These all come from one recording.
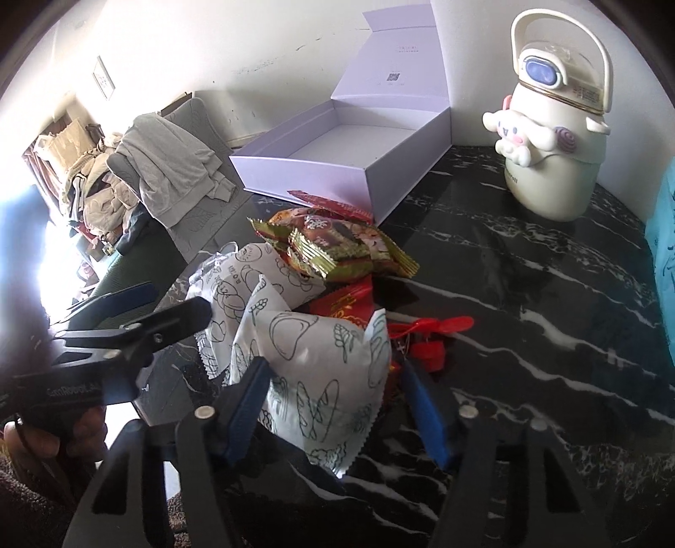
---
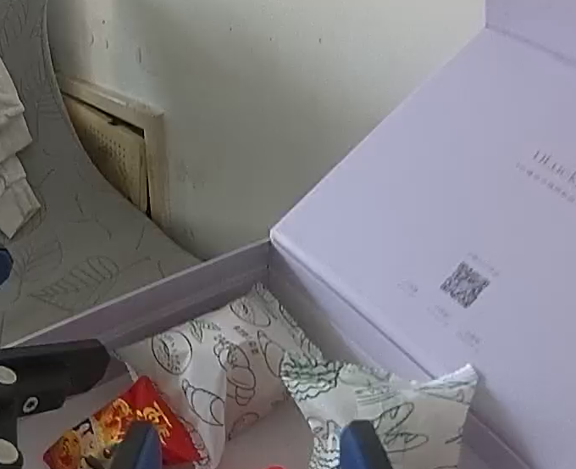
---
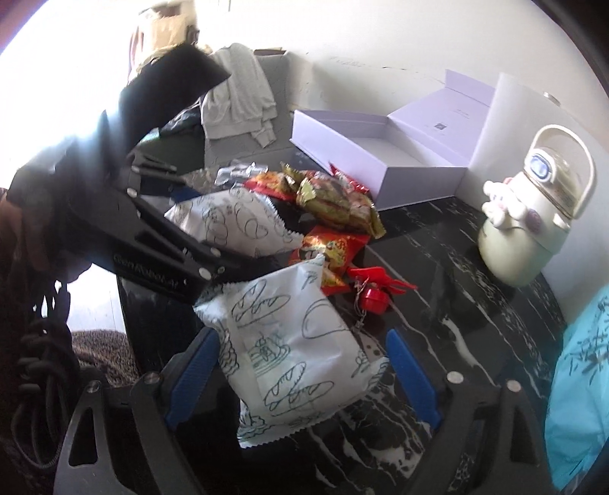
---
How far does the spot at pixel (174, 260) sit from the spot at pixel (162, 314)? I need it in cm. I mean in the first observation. Roughly 88.6 cm
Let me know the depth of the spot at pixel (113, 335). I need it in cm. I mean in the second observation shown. Roughly 26.1 cm
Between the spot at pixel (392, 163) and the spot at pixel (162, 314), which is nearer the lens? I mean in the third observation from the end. The spot at pixel (162, 314)
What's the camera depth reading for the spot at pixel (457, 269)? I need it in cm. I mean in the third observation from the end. Roughly 17.6 cm
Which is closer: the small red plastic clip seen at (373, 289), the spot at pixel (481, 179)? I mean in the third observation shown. The small red plastic clip seen at (373, 289)
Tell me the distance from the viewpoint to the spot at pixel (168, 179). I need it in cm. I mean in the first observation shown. Roughly 65.1 cm
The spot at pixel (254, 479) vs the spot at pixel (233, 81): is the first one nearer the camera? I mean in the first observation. Yes
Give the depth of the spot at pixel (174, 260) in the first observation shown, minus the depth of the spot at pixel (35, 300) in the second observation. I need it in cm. 13.1 cm
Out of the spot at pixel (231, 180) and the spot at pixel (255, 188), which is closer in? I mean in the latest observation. The spot at pixel (255, 188)
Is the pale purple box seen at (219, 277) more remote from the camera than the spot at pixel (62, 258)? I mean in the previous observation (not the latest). No
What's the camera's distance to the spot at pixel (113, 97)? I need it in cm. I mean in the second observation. Roughly 86.4 cm
